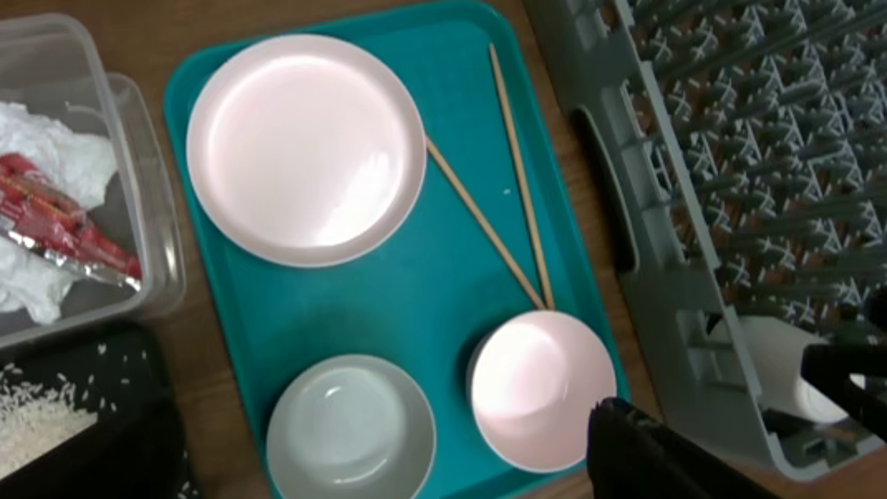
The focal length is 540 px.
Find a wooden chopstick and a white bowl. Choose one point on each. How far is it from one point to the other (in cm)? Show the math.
Wooden chopstick: at (498, 75), depth ~ 47.6 cm
White bowl: at (307, 138), depth ~ 43.9 cm
Gap in the image plane ~ 17.4 cm
Depth gap = 47.6 - 43.9 = 3.7 cm
Straight-line distance = sqrt(gap in the image plane**2 + depth gap**2) = sqrt(17.4**2 + 3.7**2) = 17.8 cm
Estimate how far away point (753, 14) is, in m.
0.52
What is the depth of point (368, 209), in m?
0.44
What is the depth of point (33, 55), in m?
0.35
